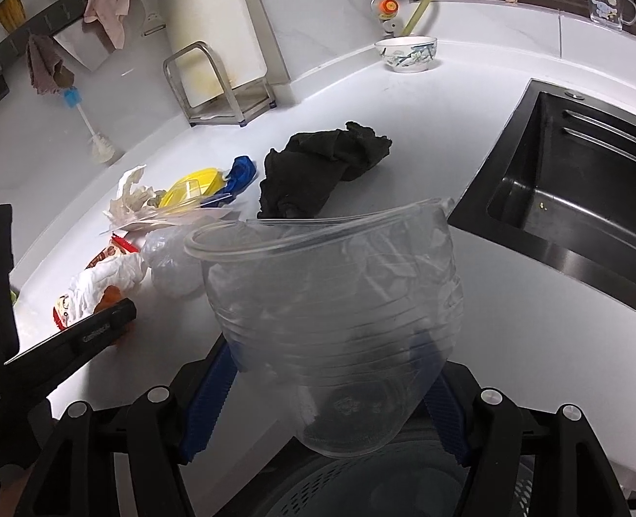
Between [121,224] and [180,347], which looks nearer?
[180,347]

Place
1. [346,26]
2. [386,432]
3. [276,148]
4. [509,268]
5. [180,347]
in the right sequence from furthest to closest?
[346,26], [276,148], [180,347], [509,268], [386,432]

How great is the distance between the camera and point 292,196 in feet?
0.716

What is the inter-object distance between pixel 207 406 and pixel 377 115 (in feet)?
1.182

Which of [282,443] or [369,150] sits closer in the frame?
[282,443]

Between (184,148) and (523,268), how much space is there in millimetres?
535

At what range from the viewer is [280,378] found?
0.100 metres

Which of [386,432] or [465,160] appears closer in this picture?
[386,432]

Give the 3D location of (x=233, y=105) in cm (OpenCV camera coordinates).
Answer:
(-13.6, -24.5, 42.0)

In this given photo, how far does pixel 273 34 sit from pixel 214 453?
0.522 meters

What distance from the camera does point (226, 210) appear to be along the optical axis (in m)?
0.274

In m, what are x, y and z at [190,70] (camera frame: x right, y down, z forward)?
(-0.236, -0.347, 0.438)

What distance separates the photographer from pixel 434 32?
0.466 meters

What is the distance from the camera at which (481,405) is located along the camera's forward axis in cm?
6.8

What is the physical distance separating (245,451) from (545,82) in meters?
0.632

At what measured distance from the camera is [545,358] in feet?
0.379

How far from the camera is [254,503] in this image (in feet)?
0.360

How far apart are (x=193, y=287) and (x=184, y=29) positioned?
47.5 cm

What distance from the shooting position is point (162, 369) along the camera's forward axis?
0.583 feet

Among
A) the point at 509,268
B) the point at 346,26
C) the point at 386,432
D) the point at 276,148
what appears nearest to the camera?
the point at 386,432

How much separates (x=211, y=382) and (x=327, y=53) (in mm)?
564

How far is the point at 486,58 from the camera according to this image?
42.6 cm

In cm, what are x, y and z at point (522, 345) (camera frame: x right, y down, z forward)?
(10.6, 4.5, 12.5)
